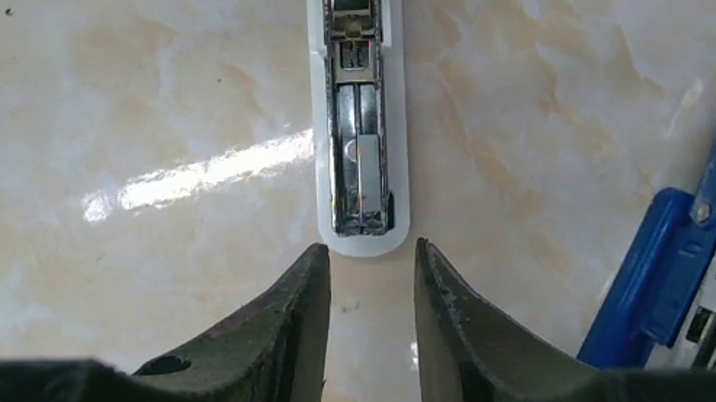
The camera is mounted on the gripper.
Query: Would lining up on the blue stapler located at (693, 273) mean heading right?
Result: Yes
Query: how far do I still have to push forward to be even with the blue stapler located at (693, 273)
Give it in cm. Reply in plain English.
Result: Roughly 0.5 centimeters ahead of the tips.
